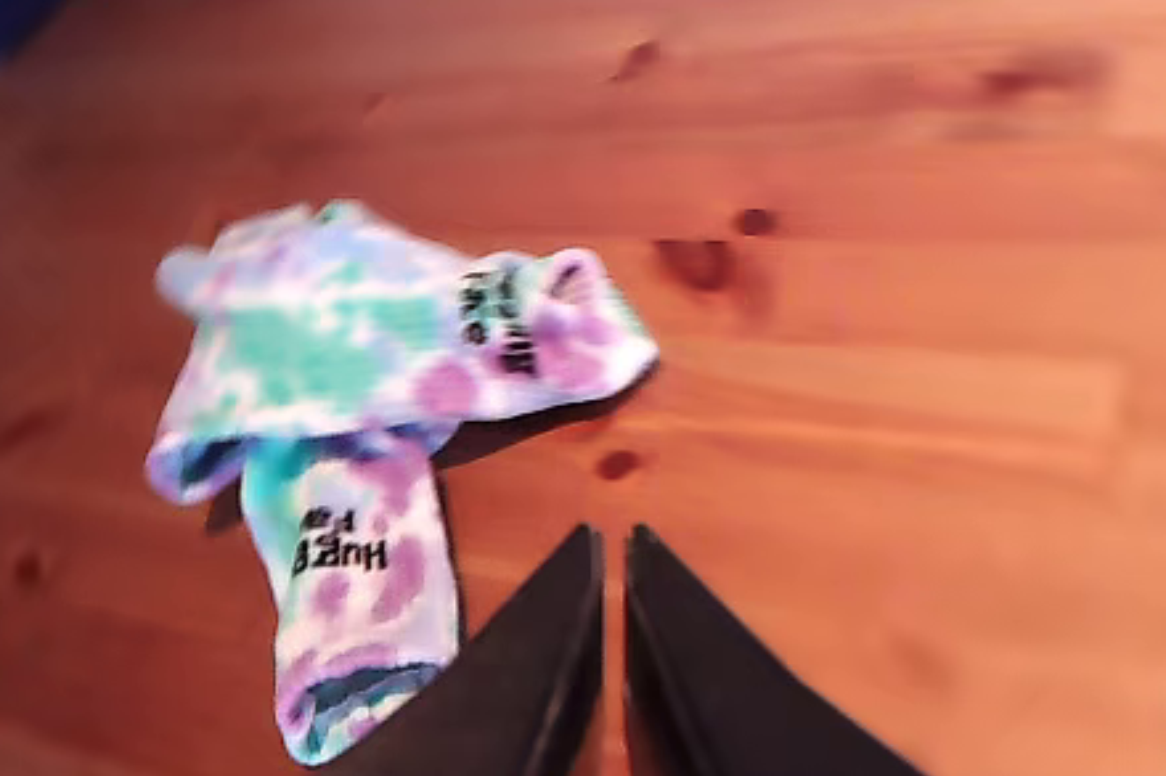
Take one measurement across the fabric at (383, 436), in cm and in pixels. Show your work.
True span ≈ 14.9 cm
Opposite edges: (245, 508), (630, 311)
Span in pixels = √((630 - 245)² + (508 - 311)²) = 432 px
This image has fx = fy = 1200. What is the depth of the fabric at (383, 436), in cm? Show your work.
Distance = focal length · true span / span in pixels = 1200 · 14.9 / 432 = 41.4 cm
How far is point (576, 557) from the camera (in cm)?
12.0
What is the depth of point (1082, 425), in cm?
34.4
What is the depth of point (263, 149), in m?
0.616
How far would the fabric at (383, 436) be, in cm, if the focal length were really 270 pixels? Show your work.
Distance = focal length · true span / span in pixels = 270 · 14.9 / 432 = 9.3 cm
